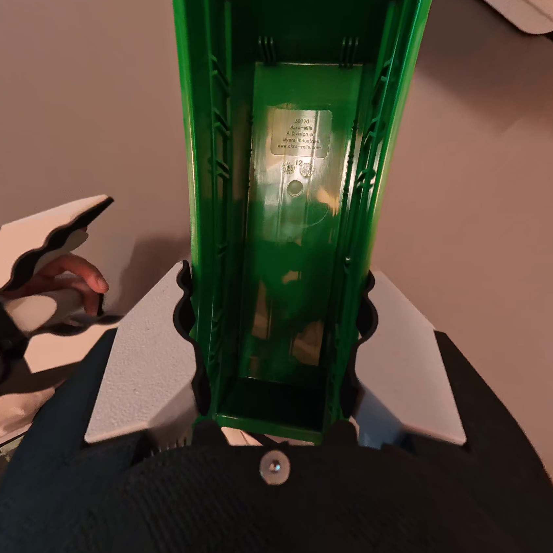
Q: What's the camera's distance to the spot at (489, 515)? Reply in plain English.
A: The spot at (489, 515) sits about 4.6 cm away.
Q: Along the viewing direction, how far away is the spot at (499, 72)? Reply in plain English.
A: Approximately 24.6 cm.
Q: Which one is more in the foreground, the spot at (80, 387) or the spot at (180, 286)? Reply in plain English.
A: The spot at (80, 387), I think.
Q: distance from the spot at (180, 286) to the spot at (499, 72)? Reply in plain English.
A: It comes to 33.5 cm.
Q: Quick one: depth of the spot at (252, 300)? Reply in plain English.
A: Roughly 21.9 cm.
